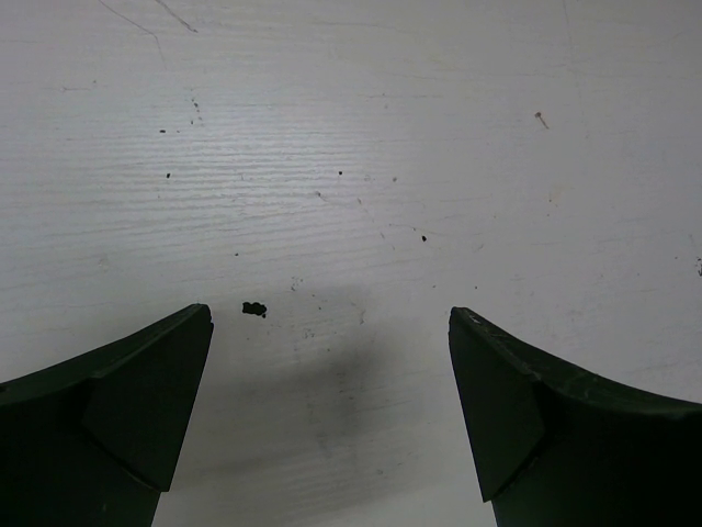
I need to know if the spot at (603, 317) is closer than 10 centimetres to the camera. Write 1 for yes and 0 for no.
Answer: 0
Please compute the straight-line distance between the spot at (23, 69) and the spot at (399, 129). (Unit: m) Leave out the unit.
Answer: 0.154
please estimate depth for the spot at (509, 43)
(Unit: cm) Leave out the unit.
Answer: 21.8
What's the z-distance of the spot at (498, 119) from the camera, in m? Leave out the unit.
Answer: 0.217
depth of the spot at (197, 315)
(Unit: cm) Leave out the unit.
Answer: 13.9
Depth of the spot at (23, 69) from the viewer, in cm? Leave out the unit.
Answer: 16.1
